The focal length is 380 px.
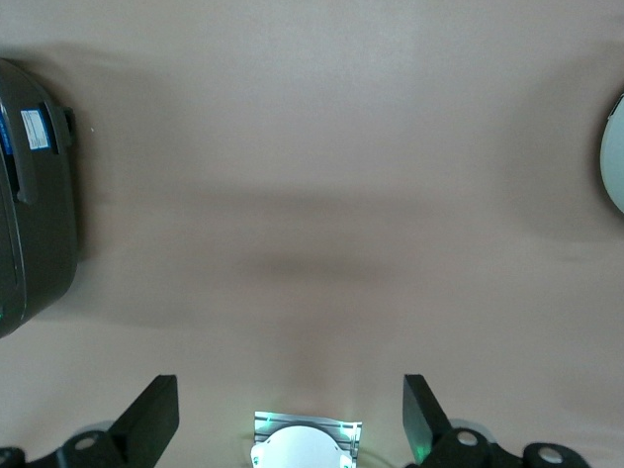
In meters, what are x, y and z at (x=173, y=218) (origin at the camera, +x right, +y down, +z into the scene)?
(-0.208, -0.024, 0.578)

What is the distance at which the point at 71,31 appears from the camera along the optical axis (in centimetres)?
50.5

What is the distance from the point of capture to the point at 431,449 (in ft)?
0.367

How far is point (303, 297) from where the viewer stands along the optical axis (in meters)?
0.606

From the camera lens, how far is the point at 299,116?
0.522 metres

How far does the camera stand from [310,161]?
0.540 m

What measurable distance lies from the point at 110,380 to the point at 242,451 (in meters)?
0.276

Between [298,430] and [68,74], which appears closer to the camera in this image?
[68,74]

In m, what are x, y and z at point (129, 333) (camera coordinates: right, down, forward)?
(-0.310, 0.169, 0.646)

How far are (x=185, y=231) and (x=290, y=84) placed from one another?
0.866ft

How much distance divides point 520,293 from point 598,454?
0.360 m

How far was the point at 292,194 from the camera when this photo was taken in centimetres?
55.6

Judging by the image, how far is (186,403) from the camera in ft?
2.244

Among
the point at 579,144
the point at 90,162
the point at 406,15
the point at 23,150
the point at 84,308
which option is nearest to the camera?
the point at 23,150

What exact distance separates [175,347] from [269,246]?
0.250 meters

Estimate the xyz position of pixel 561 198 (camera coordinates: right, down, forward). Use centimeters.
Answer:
(35.3, -5.0, 53.6)

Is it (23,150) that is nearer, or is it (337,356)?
(23,150)

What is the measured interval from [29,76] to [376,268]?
1.735ft

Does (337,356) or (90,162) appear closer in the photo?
(90,162)

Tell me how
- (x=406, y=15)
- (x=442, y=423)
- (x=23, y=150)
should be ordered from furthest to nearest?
(x=406, y=15), (x=23, y=150), (x=442, y=423)

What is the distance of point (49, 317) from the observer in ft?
2.116

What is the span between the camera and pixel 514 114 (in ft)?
1.659

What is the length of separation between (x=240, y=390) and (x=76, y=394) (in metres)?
0.304
